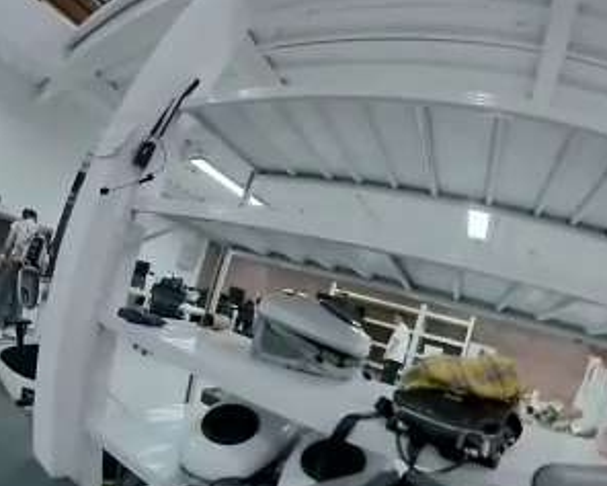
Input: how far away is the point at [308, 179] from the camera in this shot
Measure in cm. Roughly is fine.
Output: roughly 158cm
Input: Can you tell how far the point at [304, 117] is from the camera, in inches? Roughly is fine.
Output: roughly 44in
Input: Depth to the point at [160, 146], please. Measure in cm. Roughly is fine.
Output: roughly 124cm
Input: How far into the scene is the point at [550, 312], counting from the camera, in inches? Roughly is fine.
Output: roughly 31in
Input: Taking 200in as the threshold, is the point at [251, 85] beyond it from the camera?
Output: no
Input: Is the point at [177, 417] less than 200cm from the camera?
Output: yes
